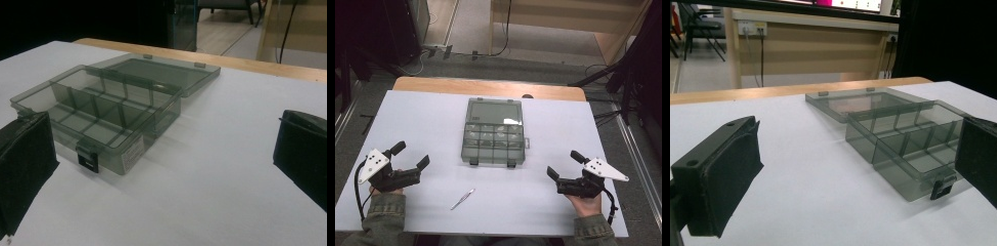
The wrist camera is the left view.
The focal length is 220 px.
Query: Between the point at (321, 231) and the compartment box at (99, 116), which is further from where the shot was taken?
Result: The compartment box at (99, 116).
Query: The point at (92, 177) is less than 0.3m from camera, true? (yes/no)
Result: Yes.
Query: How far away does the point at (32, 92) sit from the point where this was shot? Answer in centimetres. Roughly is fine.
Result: The depth is 31cm.
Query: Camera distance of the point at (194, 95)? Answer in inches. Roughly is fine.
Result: Roughly 14in from the viewpoint.
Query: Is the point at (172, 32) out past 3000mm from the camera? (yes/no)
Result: No.
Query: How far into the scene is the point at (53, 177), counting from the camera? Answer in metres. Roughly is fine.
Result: The camera is 0.23m from the point at (53, 177).
